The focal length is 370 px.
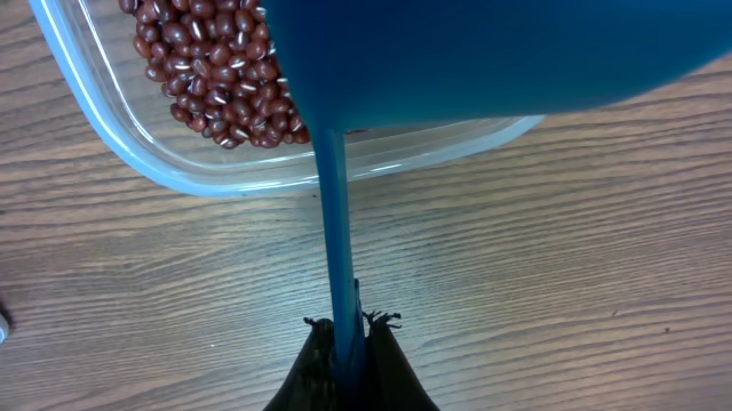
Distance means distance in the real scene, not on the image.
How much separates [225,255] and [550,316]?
0.693ft

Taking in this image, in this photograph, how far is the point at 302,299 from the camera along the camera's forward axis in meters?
0.232

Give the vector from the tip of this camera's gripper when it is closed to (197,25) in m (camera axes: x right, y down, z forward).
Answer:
(-0.053, -0.092, 0.024)

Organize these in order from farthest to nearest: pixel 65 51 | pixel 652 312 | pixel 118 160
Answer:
pixel 652 312
pixel 118 160
pixel 65 51

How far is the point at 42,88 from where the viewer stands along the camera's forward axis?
0.587 ft

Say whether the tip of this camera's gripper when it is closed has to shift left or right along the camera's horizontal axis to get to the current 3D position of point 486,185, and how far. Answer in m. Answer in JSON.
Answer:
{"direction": "right", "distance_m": 0.069}

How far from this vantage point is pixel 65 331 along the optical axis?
0.234 metres

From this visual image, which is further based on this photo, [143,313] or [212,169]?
[143,313]

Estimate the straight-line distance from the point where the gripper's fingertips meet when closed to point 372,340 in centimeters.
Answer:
1.8

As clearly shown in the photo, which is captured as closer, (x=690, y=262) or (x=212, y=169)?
(x=212, y=169)

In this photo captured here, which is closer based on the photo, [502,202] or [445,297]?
[502,202]

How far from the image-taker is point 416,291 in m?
0.233

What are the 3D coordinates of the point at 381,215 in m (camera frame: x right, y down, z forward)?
(0.011, 0.006, 0.212)

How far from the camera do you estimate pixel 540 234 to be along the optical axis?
0.220m

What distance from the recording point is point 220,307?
0.232m

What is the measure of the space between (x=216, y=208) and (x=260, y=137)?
3.27 inches

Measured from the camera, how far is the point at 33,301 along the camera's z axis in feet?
0.738

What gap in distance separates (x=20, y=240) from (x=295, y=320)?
16.4 centimetres

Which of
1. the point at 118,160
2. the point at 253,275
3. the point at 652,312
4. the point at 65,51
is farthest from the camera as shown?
the point at 652,312

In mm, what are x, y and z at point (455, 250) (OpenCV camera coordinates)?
(56, 28, 222)

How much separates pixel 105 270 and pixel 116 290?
0.015 m

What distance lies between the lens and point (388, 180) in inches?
8.02

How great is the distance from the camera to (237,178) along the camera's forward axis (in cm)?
12.5

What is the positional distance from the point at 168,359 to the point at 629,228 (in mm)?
304

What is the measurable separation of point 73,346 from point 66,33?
0.220 meters

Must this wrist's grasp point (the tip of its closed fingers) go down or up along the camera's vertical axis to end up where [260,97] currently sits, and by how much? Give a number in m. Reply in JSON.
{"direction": "up", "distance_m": 0.073}

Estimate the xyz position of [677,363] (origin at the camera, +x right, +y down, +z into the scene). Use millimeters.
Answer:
(226, 115, 264)
